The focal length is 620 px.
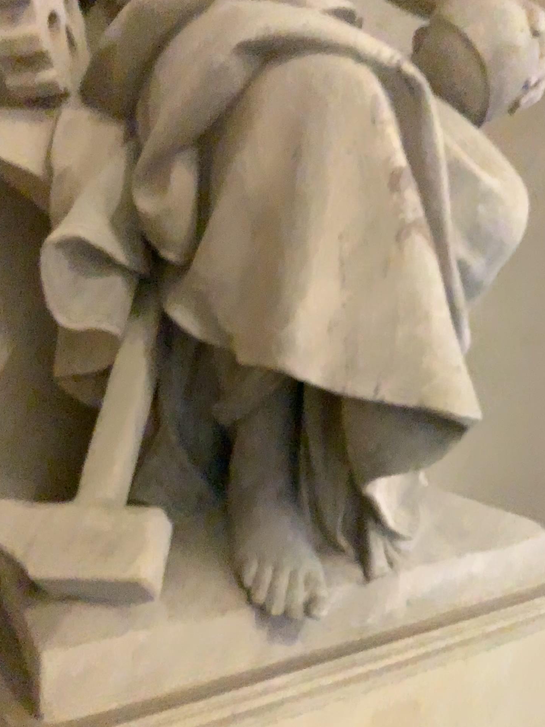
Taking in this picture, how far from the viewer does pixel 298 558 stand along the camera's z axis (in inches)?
50.6

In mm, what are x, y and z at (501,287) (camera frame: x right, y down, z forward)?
(985, -330, 2657)

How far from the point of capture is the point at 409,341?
916 millimetres

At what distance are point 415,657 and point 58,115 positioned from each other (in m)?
1.51

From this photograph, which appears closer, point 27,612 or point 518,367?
point 27,612

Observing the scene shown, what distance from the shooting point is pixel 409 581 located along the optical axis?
4.91ft

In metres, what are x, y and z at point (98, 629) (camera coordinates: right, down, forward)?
(-0.31, 0.48, 1.11)

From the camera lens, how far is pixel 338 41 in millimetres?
1037

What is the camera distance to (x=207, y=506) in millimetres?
1532

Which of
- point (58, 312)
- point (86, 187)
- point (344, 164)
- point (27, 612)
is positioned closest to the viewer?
point (344, 164)

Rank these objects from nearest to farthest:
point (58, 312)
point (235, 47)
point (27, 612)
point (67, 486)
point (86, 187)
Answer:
1. point (235, 47)
2. point (27, 612)
3. point (58, 312)
4. point (86, 187)
5. point (67, 486)

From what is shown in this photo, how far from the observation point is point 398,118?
107 centimetres

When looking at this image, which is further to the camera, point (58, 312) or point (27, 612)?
point (58, 312)

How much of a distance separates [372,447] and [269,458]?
421 millimetres

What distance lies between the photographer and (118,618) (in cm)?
114

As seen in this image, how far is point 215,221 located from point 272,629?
0.83m

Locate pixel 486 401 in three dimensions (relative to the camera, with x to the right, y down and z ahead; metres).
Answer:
(0.91, 0.16, 2.62)

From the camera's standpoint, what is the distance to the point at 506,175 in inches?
56.6

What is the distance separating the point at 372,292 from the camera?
3.13 ft

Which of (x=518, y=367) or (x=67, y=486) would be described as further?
(x=518, y=367)

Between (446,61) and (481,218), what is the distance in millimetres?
473

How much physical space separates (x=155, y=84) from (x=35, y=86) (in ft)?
1.01

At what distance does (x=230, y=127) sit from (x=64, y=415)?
1250 millimetres
